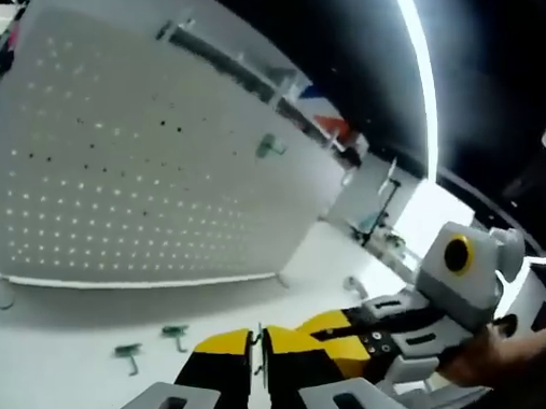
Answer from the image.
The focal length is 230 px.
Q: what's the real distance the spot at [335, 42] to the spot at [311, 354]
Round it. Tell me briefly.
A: Looks like 3.4 metres.
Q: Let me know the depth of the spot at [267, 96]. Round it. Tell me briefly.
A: About 3.0 metres.
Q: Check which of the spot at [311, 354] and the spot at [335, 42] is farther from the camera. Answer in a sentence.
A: The spot at [335, 42], it's more distant.
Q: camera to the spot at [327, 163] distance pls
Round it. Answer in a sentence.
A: I'd say 0.5 metres.
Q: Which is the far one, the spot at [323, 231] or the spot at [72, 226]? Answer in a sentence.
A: That's the spot at [323, 231].
